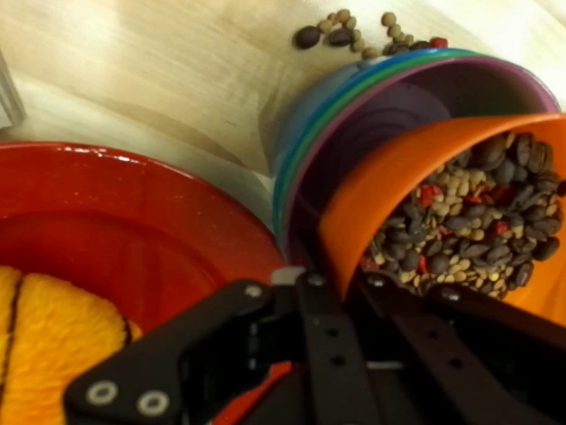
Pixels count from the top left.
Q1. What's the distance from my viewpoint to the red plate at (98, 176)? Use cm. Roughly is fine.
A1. Its depth is about 18 centimeters.

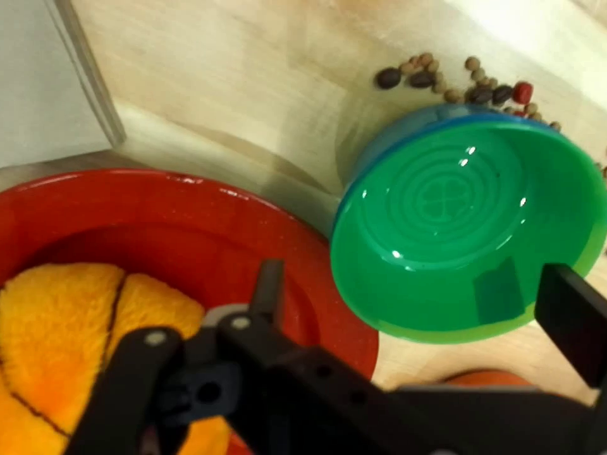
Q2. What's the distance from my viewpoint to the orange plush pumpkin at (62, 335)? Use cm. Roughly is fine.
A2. Its depth is about 19 centimeters.

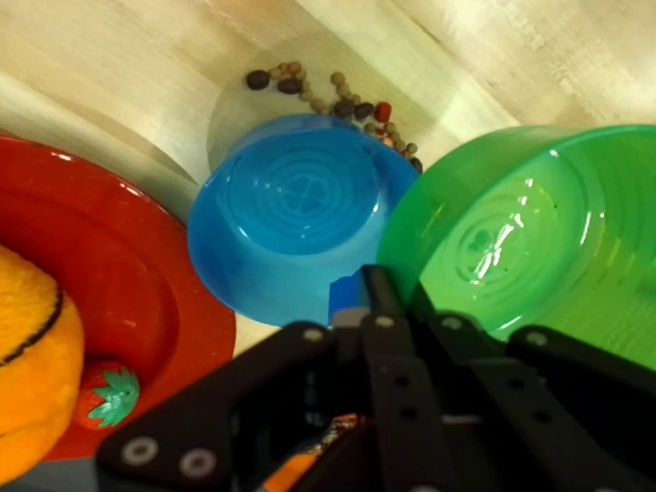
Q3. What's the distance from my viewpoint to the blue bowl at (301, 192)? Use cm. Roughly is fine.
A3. Its depth is about 27 centimeters.

